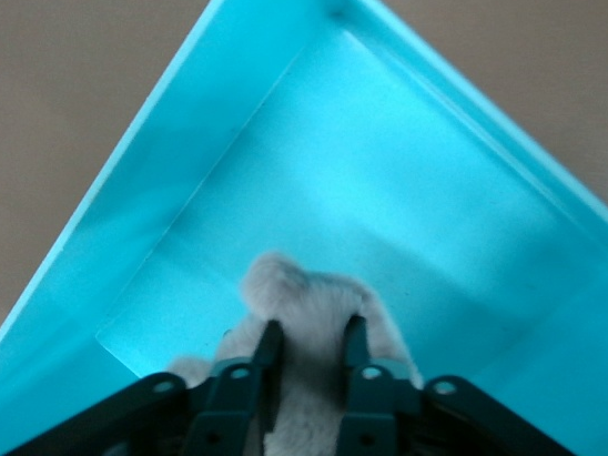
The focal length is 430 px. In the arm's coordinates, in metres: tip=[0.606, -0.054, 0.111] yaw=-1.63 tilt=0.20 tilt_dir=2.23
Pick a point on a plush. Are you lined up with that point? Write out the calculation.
Plush: at (306, 312)
Going straight down, the gripper lands at: (316, 357)
Offset right in the picture ≈ -0.002 m
Offset up in the picture ≈ 0.020 m
Picture right, in the arm's axes = (cos(yaw), sin(yaw)) = (cos(-1.63), sin(-1.63)) = (-0.059, -0.998)
Picture up, in the arm's axes = (-sin(yaw), cos(yaw)) = (0.998, -0.059)
Move = offset right · picture right + offset up · picture up = -0.002 · (-0.059, -0.998) + 0.020 · (0.998, -0.059) = (0.020, 0.001) m
Goal = tip + move = (0.606, -0.054) + (0.020, 0.001) = (0.626, -0.053) m
Distance to move = √(0.020² + 0.001²) = 0.02002 m
Lined up (within 0.02 m)? 0.02002 ≥ 0.02, so no
